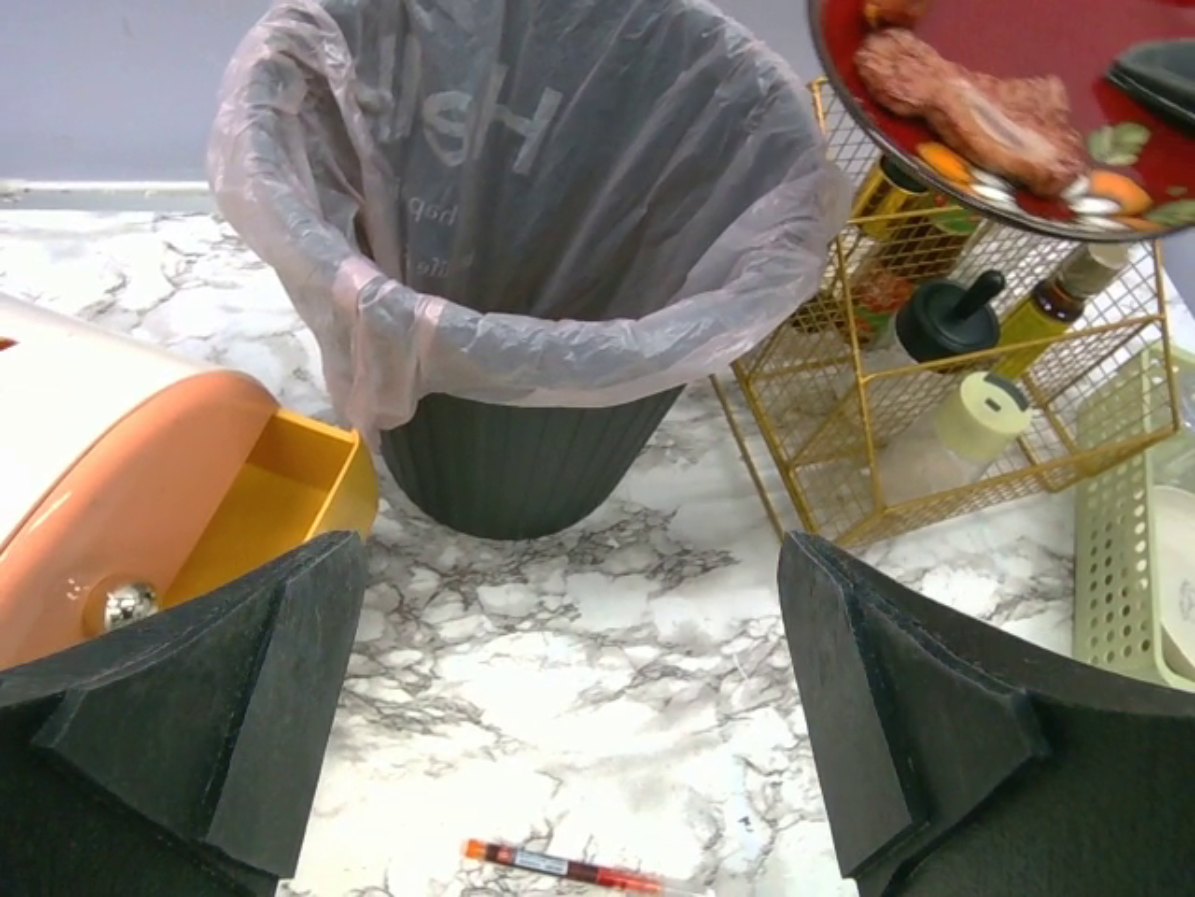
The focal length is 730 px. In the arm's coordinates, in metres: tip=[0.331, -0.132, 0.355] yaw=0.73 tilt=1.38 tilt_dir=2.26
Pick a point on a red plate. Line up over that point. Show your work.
Red plate: at (1139, 191)
Spot straight below the gripper: (489, 757)
Offset right in the picture: about 0.178 m
Offset up in the picture: about 0.127 m
Picture right, in the arm's axes = (cos(yaw), sin(yaw)) = (cos(0.73), sin(0.73)) = (0.745, 0.667)
Picture up, in the arm's axes = (-sin(yaw), cos(yaw)) = (-0.667, 0.745)
Move = offset right * picture right + offset up * picture up = 0.178 * (0.745, 0.667) + 0.127 * (-0.667, 0.745) = (0.048, 0.213) m
New position = tip + move = (0.331, -0.132) + (0.048, 0.213) = (0.379, 0.081) m
Length of the move = sqrt(0.048^2 + 0.213^2) = 0.218 m
Lined up before the move (within 0.02 m)? 0.218 >= 0.02, so no
